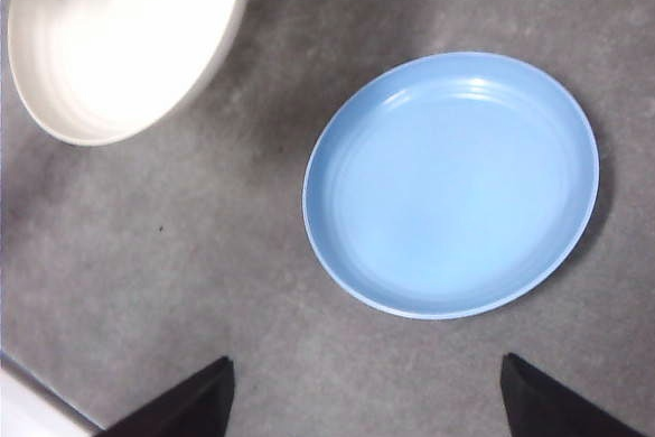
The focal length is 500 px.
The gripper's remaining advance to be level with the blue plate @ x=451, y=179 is 25.1cm.
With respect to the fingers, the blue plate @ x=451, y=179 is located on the right.
